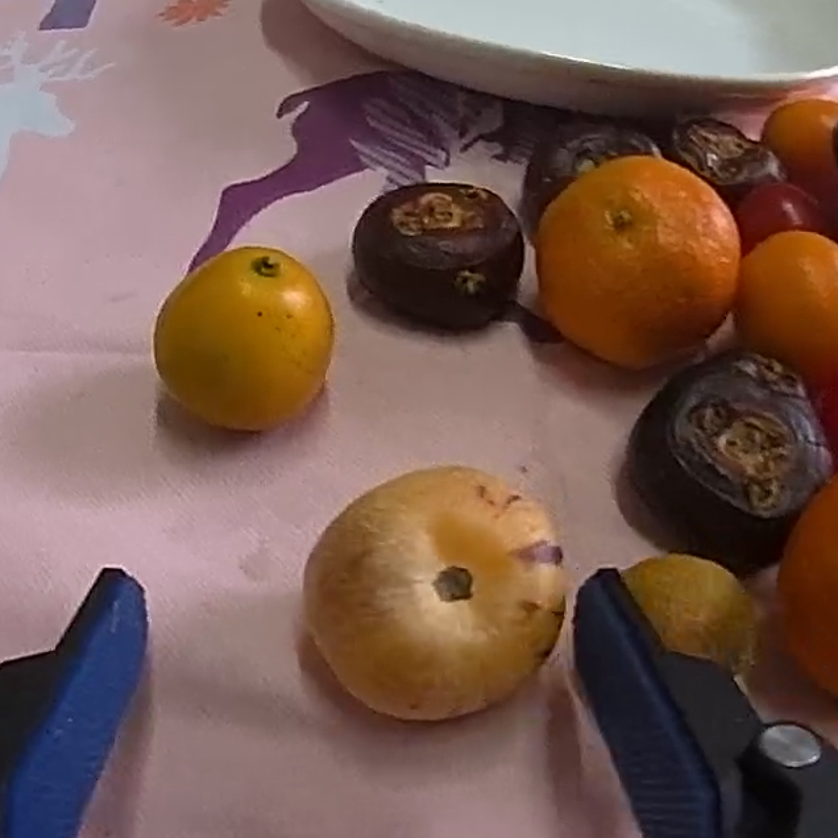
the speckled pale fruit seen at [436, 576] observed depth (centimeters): 11.6
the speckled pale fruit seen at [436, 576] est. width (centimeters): 4.1
